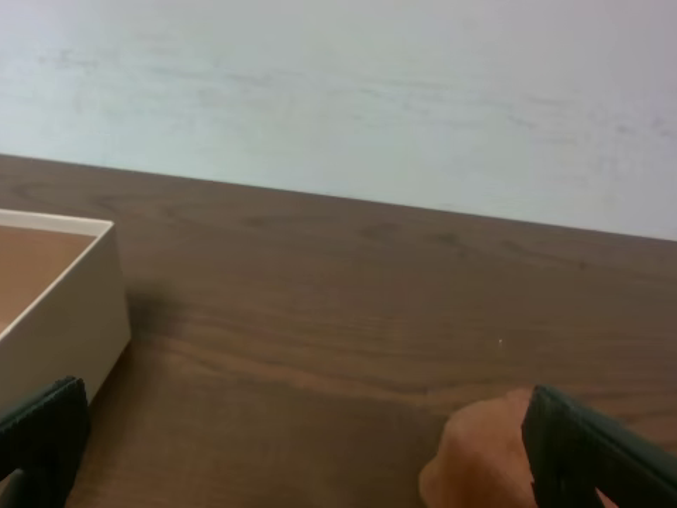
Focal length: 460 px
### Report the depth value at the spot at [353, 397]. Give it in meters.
Roughly 0.322 meters

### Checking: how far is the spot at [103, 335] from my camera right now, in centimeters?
Roughly 28.9 centimeters

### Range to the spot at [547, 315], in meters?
Roughly 0.438 meters

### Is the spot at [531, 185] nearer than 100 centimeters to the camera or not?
Yes

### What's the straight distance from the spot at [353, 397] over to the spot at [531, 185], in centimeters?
Roughly 39.6 centimeters

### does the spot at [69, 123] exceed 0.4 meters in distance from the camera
Yes

